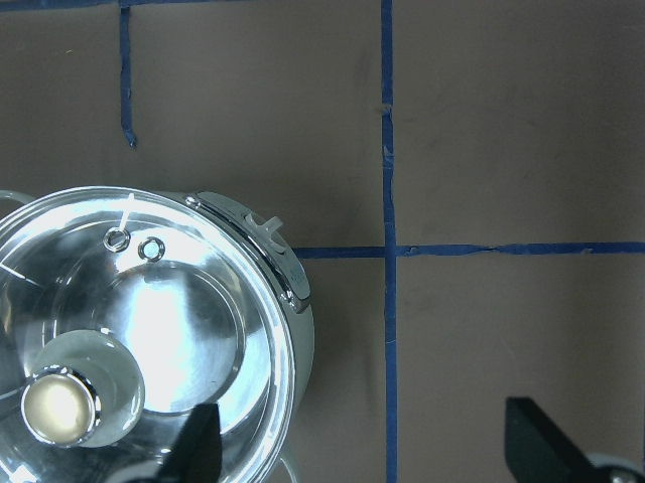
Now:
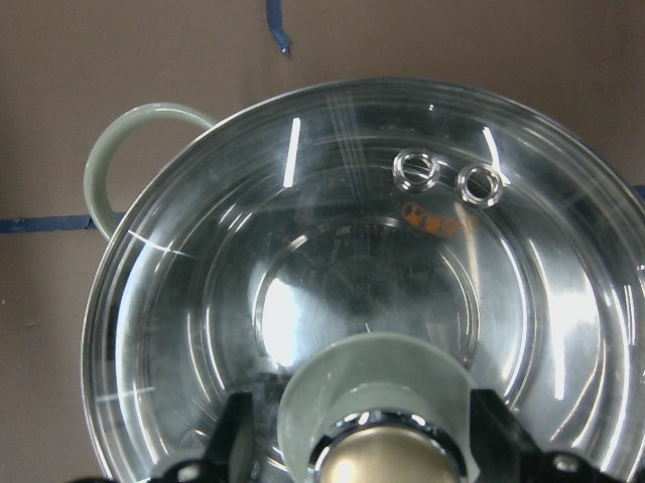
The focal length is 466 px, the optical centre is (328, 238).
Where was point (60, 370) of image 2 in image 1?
out of view
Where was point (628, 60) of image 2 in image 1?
[367, 160]
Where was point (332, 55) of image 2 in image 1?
[164, 149]
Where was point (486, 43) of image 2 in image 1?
[270, 145]
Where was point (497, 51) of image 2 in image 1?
[278, 151]
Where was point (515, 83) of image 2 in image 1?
[290, 173]
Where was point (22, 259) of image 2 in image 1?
out of view
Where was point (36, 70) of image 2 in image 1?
out of view
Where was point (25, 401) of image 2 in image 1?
out of view
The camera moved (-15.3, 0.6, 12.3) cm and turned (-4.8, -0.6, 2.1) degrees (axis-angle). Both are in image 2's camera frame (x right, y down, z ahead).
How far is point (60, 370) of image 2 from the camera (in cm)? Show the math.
Same point in image 1: out of view, so can't triangulate
Estimated depth ≈ 33.4 cm
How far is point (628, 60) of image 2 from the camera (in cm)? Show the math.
Same point in image 1: (367, 160)
Lens distortion: small
Without the rotation = (367, 160) rotated by (4.8, 0.6, -2.1) degrees = (369, 118)
Shift in x = 369 - 628 = -259 px
Pixels from centre = 369 - 328 = 41 px
Depth = (focal length · move right - pixels from centre · move ahead) / shift = (466 · (-15.3) - 41 · 12.3) / (-259) = (-7129.8 - 504.3) / (-259) = -7634.1 / (-259) = 29.5 cm
